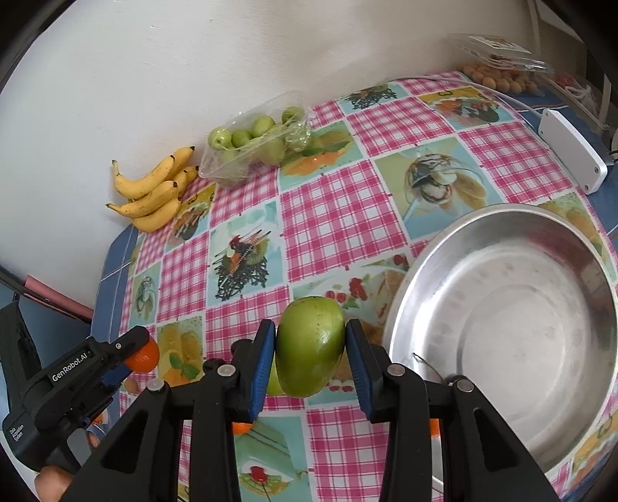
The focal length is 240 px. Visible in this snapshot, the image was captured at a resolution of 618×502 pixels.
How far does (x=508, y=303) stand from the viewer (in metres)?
0.144

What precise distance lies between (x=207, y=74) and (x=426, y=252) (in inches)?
17.12

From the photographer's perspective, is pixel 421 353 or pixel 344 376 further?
pixel 344 376

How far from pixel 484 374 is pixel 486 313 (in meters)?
0.051

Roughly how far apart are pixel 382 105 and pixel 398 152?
0.428 ft

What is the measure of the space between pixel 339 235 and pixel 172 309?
0.267m

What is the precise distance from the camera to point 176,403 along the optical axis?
62 millimetres

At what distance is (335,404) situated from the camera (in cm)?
17.7

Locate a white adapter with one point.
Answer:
(571,150)

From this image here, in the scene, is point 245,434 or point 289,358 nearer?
point 289,358

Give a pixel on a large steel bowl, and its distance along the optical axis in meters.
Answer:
(502,328), 0.140 meters

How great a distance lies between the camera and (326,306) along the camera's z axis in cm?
11.7

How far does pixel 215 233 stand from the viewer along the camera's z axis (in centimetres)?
32.8

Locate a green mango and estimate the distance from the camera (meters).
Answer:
(309, 345), 0.105 meters

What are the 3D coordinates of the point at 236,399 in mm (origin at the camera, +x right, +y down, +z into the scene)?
(-23, 44, 67)

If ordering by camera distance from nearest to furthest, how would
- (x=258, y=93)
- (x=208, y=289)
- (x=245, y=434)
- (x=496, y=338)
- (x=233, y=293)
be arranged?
(x=496, y=338), (x=245, y=434), (x=233, y=293), (x=208, y=289), (x=258, y=93)

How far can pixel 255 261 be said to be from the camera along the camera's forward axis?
0.276 meters

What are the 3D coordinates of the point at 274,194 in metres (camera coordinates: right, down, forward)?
(-0.044, -0.094, 0.303)

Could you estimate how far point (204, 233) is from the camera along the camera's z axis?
13.43 inches

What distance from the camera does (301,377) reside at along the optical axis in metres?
0.107
